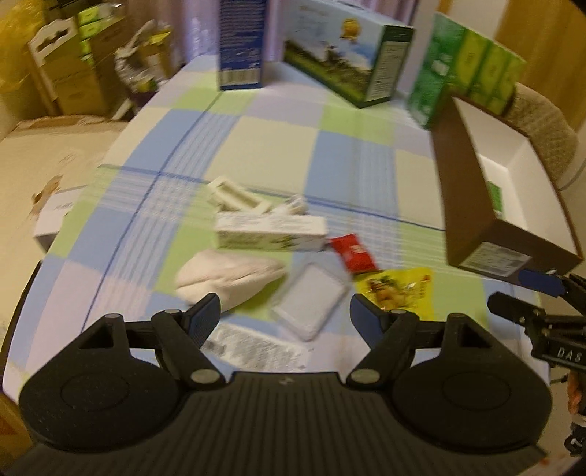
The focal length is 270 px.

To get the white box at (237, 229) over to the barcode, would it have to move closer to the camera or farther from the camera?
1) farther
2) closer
1
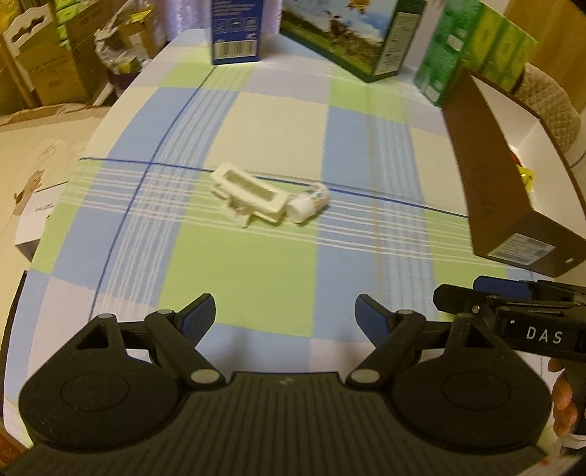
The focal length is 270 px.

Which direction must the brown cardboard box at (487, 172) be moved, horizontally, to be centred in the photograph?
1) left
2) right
1
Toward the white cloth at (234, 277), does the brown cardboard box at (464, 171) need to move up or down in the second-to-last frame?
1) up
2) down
2
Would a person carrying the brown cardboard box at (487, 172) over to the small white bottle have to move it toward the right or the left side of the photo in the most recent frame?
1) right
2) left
2
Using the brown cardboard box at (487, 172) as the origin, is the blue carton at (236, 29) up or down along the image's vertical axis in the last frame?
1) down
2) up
2
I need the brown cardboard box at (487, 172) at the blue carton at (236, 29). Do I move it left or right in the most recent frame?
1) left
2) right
1
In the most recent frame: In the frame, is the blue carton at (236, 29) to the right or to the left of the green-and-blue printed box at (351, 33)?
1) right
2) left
2
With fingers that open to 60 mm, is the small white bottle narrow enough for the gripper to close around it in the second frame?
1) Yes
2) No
1
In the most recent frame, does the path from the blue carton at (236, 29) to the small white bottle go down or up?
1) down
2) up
1
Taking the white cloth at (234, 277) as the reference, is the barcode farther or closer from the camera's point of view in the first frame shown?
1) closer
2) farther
2
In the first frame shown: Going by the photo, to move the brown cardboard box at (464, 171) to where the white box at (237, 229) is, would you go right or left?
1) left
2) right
1
